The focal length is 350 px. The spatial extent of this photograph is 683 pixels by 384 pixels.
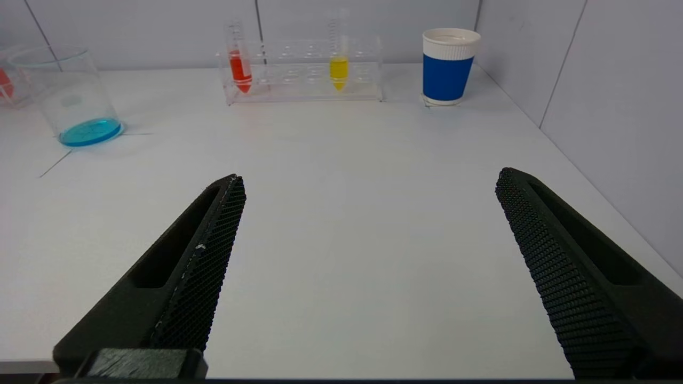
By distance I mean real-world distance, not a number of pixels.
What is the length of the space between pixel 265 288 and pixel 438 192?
7.47 inches

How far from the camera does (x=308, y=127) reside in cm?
46.1

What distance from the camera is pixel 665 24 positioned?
270 millimetres

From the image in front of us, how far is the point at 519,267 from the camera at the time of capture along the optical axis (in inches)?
10.58

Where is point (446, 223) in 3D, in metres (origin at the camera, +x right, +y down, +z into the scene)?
(0.092, 0.024, 0.310)

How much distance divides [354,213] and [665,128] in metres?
0.257

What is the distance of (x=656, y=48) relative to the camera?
0.913ft

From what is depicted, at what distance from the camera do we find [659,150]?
277 millimetres

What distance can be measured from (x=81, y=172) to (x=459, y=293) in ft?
1.360

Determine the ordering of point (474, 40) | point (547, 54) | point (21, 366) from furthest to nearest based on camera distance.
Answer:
1. point (474, 40)
2. point (547, 54)
3. point (21, 366)

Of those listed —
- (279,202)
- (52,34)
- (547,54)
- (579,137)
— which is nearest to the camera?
(279,202)

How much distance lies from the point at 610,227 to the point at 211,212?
1.109 feet

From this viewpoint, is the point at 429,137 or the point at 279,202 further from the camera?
the point at 429,137

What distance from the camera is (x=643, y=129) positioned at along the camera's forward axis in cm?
29.0

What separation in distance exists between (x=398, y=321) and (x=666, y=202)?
0.768ft

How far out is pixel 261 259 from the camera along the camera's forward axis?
282 mm

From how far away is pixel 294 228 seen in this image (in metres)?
0.309

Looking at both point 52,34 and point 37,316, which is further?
point 52,34

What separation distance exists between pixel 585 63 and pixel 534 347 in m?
0.304

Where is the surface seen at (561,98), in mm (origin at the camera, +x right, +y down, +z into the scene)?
(252, -114, 399)

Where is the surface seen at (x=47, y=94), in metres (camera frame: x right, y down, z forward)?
(-0.340, -0.117, 0.394)

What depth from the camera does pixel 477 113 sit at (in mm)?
482
